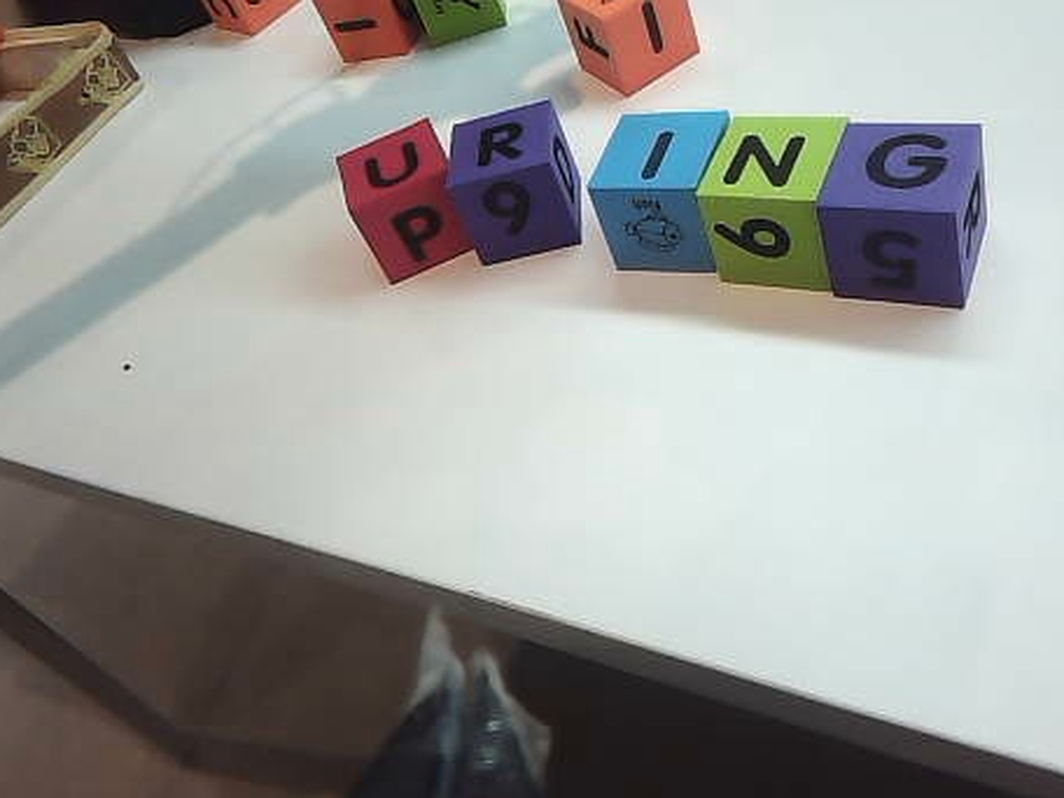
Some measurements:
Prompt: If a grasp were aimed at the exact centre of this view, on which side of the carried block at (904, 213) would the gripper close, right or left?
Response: left

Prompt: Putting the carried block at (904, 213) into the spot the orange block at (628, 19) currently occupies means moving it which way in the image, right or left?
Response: left

